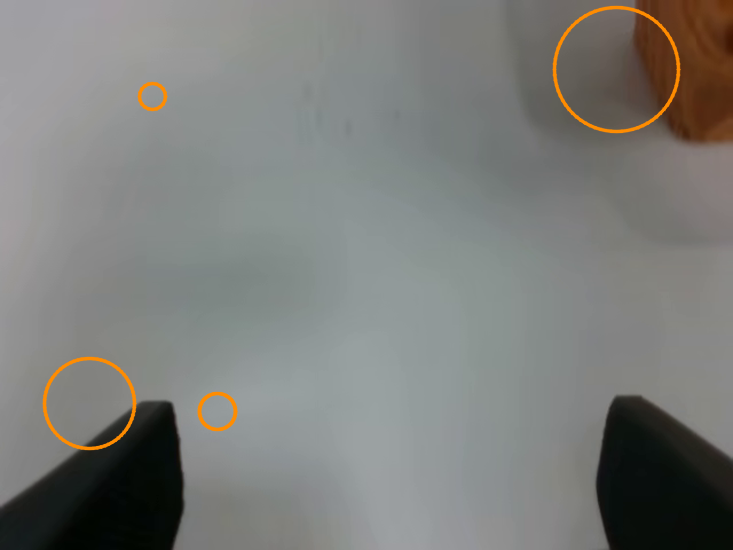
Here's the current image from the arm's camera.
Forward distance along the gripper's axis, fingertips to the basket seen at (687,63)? About 30.1 cm along the axis.
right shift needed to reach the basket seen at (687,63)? yes
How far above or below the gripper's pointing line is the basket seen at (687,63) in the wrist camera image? Approximately 5.9 cm up.
